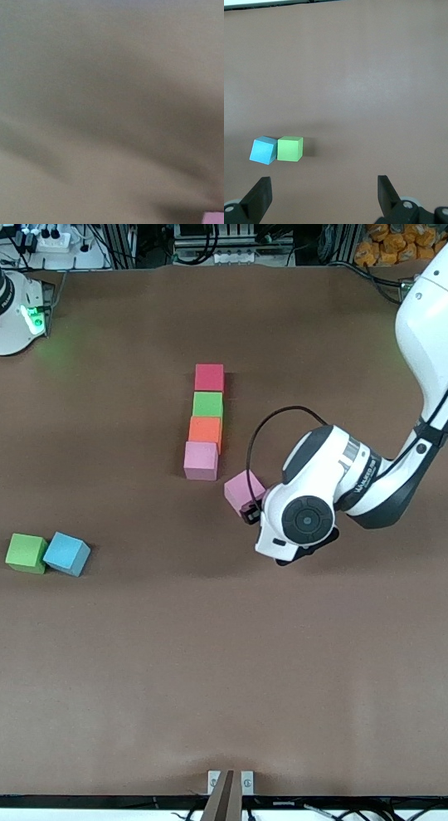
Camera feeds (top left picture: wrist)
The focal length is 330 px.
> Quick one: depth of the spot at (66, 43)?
16.3 centimeters, roughly.
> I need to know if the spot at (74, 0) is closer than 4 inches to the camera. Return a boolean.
false
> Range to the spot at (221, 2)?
Approximately 12.8 centimeters.
